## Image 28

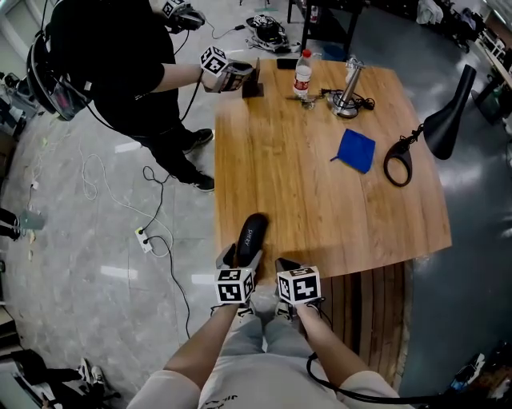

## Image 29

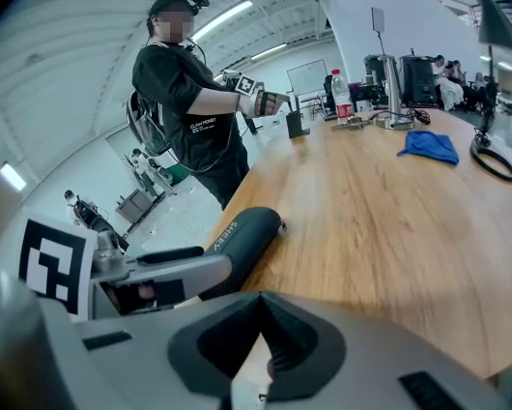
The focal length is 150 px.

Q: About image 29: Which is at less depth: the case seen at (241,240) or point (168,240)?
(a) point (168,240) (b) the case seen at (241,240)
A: (b)
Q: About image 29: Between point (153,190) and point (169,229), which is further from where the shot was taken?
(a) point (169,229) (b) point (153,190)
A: (b)
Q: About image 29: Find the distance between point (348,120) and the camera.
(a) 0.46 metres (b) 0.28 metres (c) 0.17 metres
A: (a)
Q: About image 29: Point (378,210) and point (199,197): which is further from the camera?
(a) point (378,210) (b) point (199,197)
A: (b)
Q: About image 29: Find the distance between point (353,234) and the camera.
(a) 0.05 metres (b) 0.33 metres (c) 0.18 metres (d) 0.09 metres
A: (c)
